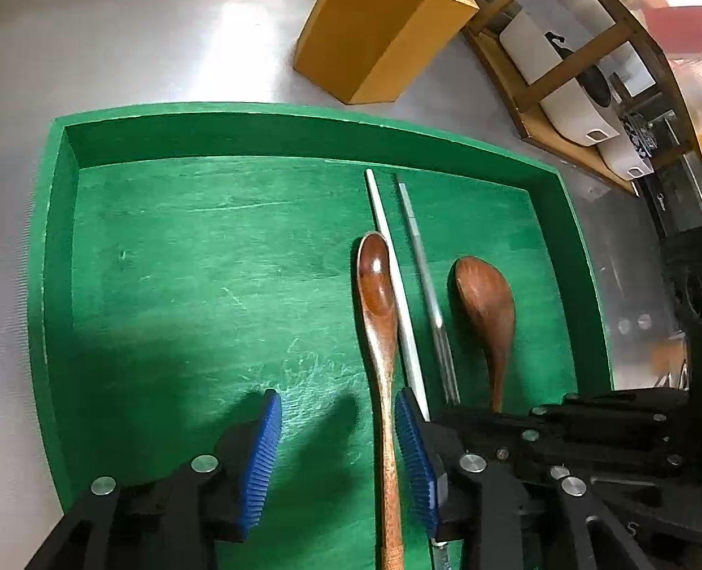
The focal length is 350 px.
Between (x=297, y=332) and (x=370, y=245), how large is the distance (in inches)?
2.10

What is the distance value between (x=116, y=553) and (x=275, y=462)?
0.086 m

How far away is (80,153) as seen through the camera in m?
0.108

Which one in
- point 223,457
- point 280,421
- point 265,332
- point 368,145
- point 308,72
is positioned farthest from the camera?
point 308,72

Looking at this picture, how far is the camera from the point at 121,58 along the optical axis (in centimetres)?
14.8

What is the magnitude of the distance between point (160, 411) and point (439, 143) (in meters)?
0.189

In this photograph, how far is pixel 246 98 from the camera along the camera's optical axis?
178mm

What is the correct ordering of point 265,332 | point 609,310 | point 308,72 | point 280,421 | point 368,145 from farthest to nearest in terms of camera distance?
point 609,310
point 308,72
point 368,145
point 265,332
point 280,421

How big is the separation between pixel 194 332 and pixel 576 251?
260 mm

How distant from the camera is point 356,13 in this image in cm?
15.1

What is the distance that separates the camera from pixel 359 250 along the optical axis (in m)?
0.162

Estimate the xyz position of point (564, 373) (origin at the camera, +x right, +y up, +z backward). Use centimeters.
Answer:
(16.4, -6.4, -22.3)

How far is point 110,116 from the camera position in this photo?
100mm

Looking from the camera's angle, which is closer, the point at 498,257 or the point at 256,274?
the point at 256,274

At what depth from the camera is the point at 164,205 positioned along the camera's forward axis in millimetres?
132

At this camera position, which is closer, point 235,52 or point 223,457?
point 223,457

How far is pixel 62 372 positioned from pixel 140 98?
0.151 meters

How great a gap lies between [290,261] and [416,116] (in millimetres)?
166

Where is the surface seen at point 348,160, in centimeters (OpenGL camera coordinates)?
(-0.1, 6.8, -18.1)

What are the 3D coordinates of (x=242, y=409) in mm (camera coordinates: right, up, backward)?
(-43, -48, -125)

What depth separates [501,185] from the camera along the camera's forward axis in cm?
24.2

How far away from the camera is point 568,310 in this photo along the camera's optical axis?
237 millimetres

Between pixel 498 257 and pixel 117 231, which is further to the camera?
pixel 498 257
